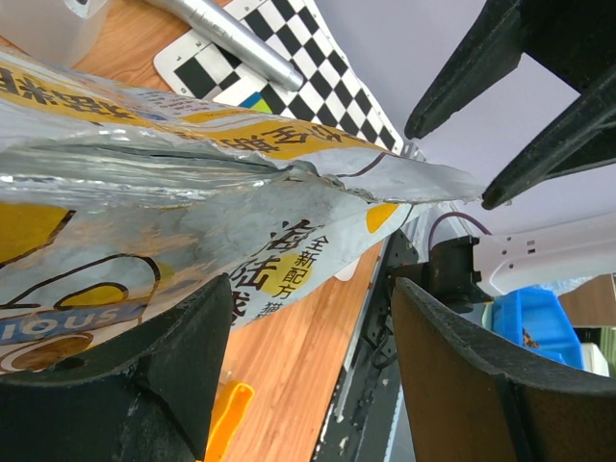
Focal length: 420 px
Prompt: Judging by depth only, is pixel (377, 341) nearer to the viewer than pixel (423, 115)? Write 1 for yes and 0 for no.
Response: 0

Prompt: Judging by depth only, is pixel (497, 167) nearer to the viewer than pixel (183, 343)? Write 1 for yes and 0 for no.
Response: 0

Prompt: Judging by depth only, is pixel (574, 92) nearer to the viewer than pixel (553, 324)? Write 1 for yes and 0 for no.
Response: 1

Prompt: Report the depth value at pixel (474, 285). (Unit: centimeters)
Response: Looking through the camera, pixel (474, 285) is about 48.4 centimetres away.

